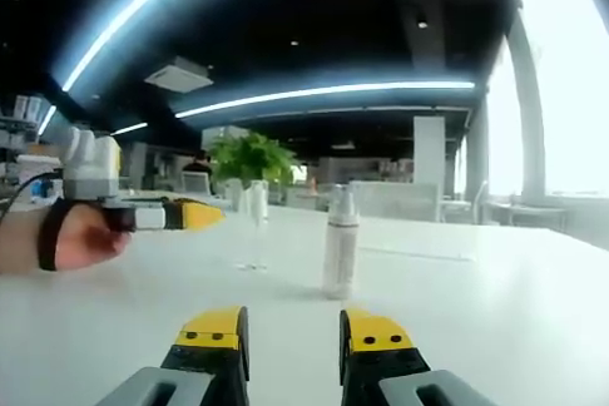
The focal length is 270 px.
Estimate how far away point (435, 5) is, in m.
1.994
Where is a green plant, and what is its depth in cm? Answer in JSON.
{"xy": [249, 157], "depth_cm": 96.4}
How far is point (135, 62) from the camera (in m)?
3.175
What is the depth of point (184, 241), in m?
0.488
